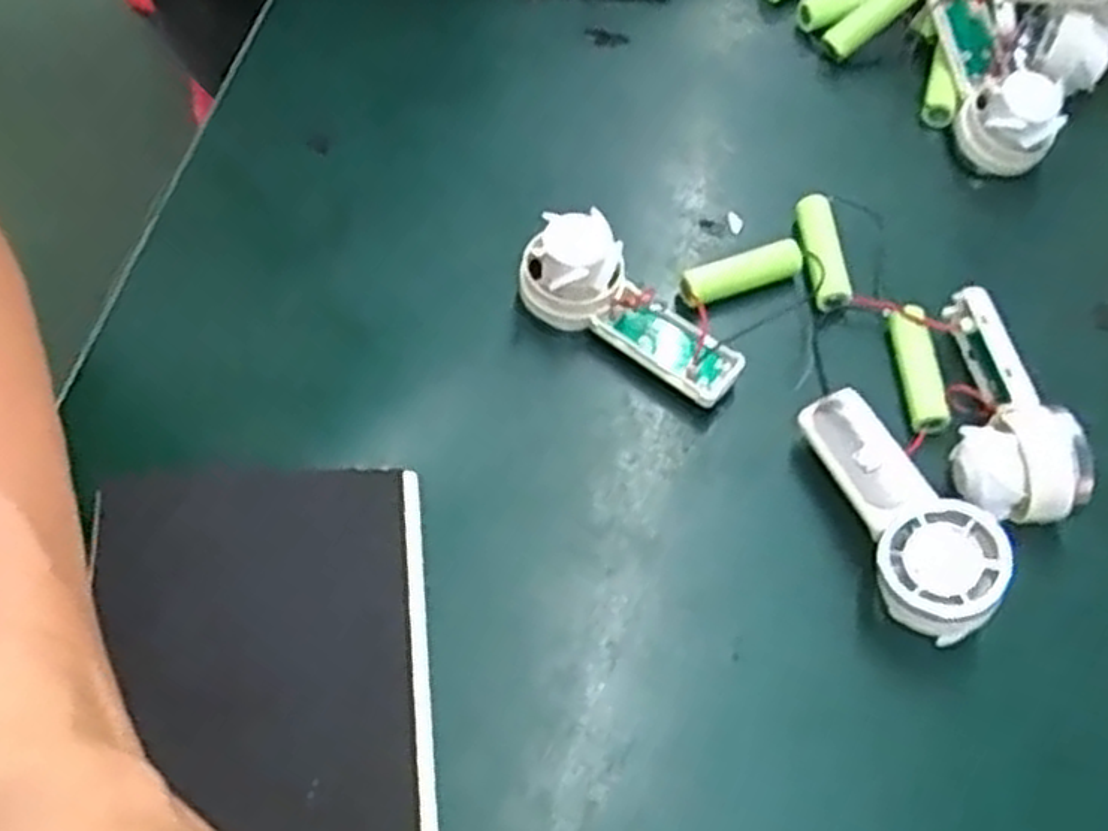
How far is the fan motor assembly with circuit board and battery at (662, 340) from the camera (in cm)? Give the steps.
Opposite edges: (526, 242), (746, 361)
True span ≈ 9.5 cm
Span in the image = sqrt((746 - 526)^2 + (361 - 242)^2) = 250 px
Focal length ≈ 1090 px
Distance from the camera = focal length * true span / span in the image = 1090 * 9.5 / 250 = 41.4 cm
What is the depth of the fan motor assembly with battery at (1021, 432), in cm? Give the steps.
Opposite edges: (942, 308), (1081, 506)
True span ≈ 8.8 cm
Span in the image = sqrt((1081 - 942)^2 + (506 - 308)^2) = 242 px
Distance from the camera = focal length * true span / span in the image = 1090 * 8.8 / 242 = 39.6 cm
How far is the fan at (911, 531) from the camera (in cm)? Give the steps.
Opposite edges: (846, 387), (965, 639)
True span ≈ 9.7 cm
Span in the image = sqrt((965 - 846)^2 + (639 - 387)^2) = 279 px
Distance from the camera = focal length * true span / span in the image = 1090 * 9.7 / 279 = 37.9 cm
